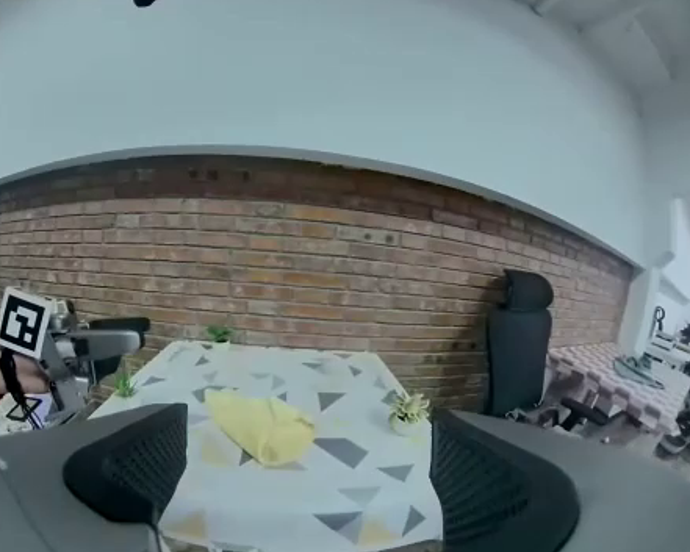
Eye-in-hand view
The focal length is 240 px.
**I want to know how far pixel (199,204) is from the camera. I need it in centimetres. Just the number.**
70.8

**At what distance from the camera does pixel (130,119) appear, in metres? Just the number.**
0.488

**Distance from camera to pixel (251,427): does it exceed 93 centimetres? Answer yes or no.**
No

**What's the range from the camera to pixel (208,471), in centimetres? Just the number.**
27.7

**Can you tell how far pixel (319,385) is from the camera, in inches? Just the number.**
24.8

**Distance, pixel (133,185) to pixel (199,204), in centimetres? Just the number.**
28.9

